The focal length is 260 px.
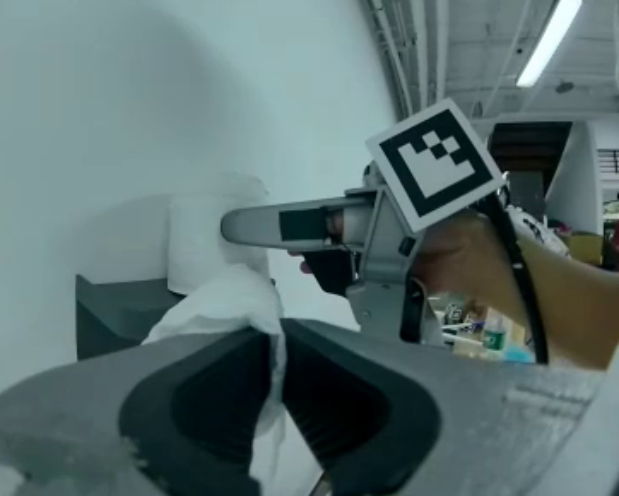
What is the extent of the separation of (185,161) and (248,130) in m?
0.132

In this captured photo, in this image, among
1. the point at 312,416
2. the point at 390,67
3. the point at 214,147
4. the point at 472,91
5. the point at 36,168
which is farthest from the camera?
the point at 472,91

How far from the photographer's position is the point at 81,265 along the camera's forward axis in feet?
0.540

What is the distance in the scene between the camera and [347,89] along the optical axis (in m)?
0.825

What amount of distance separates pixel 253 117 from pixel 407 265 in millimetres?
312

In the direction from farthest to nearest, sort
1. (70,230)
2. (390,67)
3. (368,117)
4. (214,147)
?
(390,67), (368,117), (214,147), (70,230)

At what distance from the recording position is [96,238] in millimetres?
173

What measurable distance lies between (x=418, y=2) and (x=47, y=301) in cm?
205.1

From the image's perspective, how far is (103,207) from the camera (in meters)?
0.174

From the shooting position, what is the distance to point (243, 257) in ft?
0.700

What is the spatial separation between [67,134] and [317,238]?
20.7cm

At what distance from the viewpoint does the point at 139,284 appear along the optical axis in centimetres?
20.7

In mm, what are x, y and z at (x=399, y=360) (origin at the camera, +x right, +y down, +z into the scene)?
(26, 33, 76)

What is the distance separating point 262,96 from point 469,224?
1.136 feet

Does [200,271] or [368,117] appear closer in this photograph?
[200,271]

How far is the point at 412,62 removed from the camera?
1.913 metres

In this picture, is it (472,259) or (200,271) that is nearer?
(472,259)

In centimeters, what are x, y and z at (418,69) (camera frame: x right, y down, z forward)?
(105.5, -153.8, 194.1)

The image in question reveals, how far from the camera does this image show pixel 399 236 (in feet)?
0.510

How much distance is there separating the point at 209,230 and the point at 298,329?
12.7 centimetres

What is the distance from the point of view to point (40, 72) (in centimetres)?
9.5

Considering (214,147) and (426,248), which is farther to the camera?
(214,147)

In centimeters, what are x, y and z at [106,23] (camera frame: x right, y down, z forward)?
(-17.1, -18.8, 12.4)
